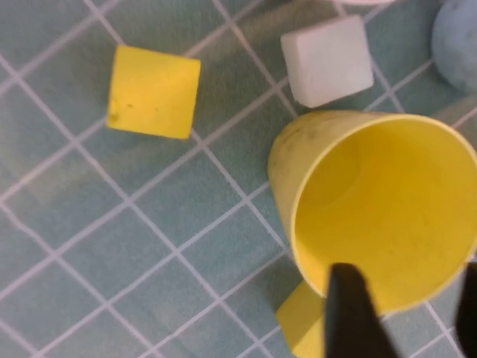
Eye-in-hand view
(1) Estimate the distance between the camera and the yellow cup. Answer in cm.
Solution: Around 22.2 cm
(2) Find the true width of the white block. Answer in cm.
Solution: Around 4.1 cm
